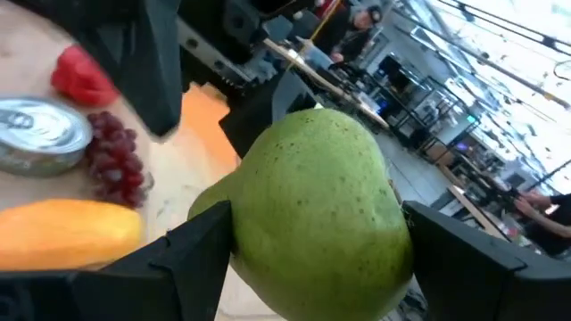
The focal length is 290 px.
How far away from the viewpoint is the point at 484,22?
437.8 cm

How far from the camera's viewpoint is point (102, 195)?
29.4 cm

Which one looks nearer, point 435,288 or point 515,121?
point 435,288

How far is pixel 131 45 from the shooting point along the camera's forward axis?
0.10 m

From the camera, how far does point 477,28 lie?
4.48 meters

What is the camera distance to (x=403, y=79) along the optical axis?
4.94 m

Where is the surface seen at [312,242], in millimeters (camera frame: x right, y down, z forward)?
(7, 21, 75)

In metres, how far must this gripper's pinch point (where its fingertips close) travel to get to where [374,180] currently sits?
0.03

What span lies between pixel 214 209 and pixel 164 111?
37 mm

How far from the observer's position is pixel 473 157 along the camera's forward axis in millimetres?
4497

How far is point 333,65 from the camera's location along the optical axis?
2.73 m

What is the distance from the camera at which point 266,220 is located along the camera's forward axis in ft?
0.27

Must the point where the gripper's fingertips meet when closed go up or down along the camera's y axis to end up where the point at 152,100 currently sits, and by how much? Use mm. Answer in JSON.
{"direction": "up", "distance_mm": 39}

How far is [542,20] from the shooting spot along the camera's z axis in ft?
12.76

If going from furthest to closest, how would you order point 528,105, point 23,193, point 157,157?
point 528,105
point 157,157
point 23,193

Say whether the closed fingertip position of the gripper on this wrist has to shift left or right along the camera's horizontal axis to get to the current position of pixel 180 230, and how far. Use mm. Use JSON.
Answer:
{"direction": "left", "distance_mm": 39}

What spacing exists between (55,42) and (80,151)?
269mm

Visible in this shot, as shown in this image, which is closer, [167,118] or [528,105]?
[167,118]

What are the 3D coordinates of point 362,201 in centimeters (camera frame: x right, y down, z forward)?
(2.0, 1.1, 7.8)

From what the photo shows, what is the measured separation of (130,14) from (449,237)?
0.13m

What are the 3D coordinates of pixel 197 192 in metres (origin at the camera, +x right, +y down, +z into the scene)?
(-0.126, 0.043, 0.406)

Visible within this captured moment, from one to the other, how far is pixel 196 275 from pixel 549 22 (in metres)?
5.52

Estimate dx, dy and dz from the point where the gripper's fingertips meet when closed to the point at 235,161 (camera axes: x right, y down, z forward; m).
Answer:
(-0.102, -0.019, 0.402)

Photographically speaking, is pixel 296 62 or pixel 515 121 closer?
pixel 296 62

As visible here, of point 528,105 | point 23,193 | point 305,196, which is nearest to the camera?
point 305,196

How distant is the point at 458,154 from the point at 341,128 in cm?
526.2
